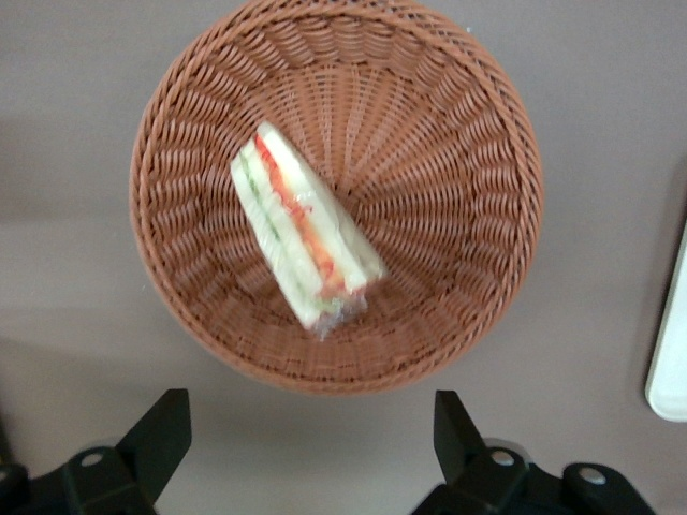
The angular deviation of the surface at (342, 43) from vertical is 29 degrees.
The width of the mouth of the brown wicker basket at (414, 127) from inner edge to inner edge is 274 mm.
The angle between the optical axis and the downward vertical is 18 degrees.
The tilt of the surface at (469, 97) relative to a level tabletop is 64 degrees.
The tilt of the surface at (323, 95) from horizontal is 0 degrees.
